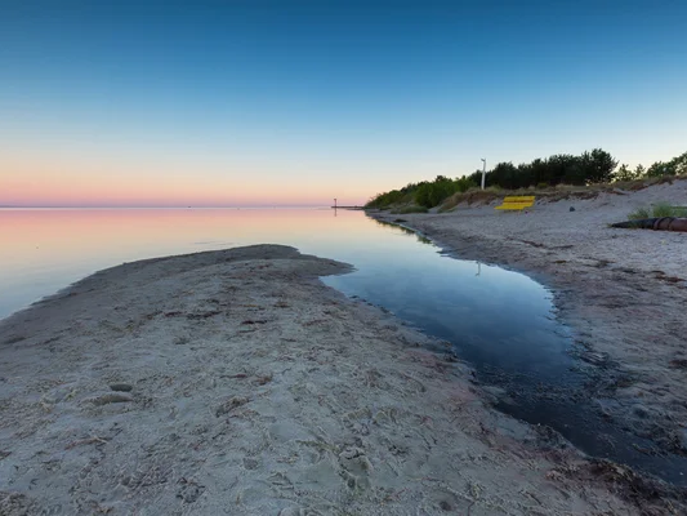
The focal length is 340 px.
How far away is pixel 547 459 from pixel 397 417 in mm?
1095

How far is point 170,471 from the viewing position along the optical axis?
6.71 ft

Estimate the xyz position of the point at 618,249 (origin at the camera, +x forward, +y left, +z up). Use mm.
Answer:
(10533, -8592, 255)

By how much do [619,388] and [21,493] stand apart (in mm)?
4871

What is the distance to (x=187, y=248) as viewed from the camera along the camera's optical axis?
17.2 m

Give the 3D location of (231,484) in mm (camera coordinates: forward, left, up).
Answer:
(1921, 640, -1291)

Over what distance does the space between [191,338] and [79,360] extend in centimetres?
115

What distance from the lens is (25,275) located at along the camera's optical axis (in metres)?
10.5

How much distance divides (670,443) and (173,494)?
360 centimetres

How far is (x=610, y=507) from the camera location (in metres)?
2.00

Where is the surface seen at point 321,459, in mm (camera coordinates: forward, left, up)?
(2173, 142, -1303)

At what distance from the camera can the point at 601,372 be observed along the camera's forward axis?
3832 millimetres

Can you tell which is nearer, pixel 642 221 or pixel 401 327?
pixel 401 327

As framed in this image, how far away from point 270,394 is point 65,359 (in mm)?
2660

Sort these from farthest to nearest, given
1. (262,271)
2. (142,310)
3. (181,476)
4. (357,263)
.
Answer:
(357,263) > (262,271) > (142,310) > (181,476)

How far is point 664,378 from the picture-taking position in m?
3.53

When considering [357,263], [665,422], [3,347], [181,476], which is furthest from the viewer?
[357,263]

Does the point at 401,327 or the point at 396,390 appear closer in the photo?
the point at 396,390

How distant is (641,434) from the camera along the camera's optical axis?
2768mm

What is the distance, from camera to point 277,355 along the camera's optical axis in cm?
383

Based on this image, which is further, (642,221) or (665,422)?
(642,221)

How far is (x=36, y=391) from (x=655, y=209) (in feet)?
71.8

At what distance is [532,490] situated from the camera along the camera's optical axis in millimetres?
2079
